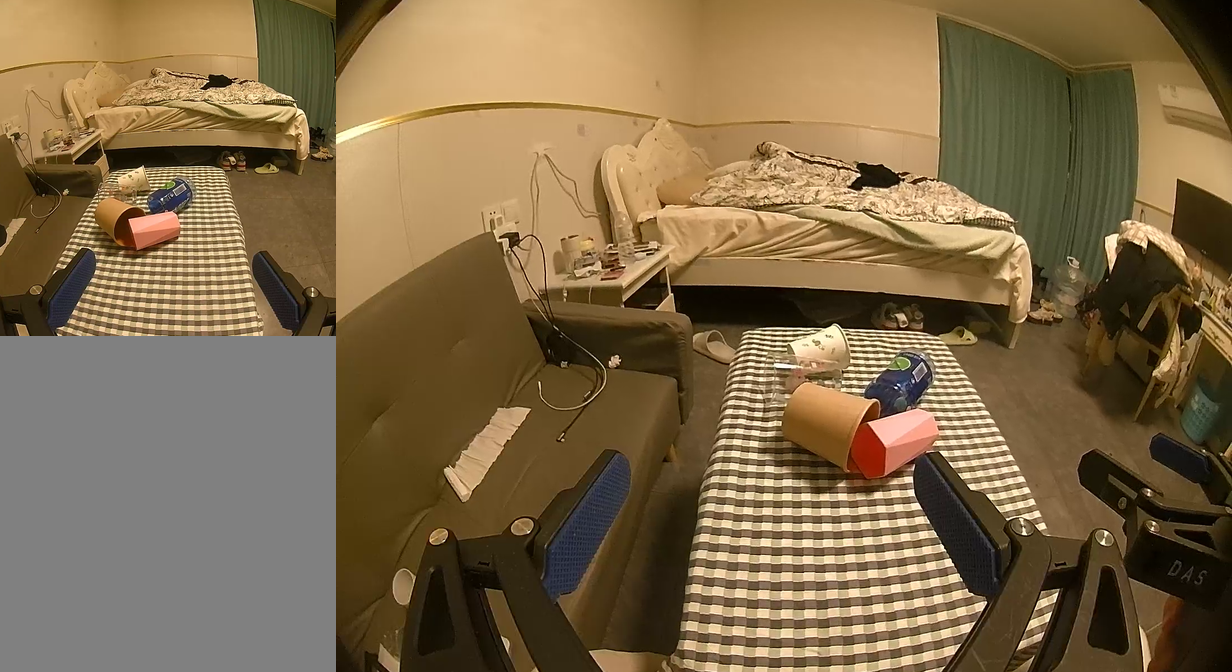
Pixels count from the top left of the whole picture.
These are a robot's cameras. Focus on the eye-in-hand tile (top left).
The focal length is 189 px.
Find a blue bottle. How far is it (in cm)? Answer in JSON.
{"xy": [172, 195], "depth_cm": 41.9}
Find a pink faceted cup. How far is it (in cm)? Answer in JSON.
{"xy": [155, 229], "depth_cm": 35.0}
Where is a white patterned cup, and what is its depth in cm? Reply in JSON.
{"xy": [135, 179], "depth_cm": 49.6}
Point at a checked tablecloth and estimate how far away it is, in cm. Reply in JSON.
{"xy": [163, 297], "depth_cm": 28.4}
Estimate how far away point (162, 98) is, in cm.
139.9
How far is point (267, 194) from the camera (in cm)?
130.1
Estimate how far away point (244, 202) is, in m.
1.254
